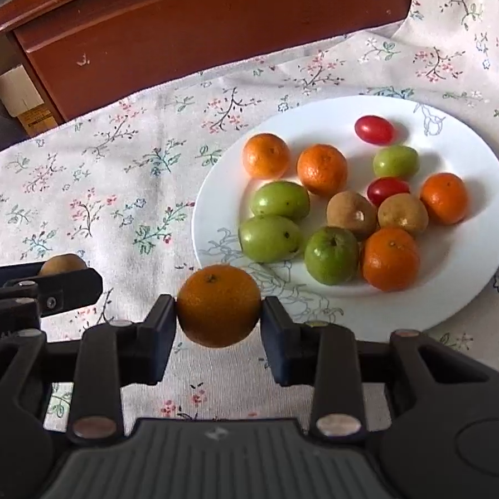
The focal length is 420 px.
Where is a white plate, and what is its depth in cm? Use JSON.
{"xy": [461, 256], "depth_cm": 19.6}
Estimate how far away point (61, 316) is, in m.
0.270
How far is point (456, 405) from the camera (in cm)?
5.6
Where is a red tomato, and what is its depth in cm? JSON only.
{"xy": [381, 188], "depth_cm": 23.4}
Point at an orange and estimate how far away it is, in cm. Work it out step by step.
Position in the image: (219, 301)
Endpoints: (218, 264), (218, 347)
Span in the image = 347 - 264 = 83 px
Real span ~ 2.9 cm
Depth = focal length * real span / span in the image = 420 * 2.9 / 83 = 14.7 cm
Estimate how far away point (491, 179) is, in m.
0.216
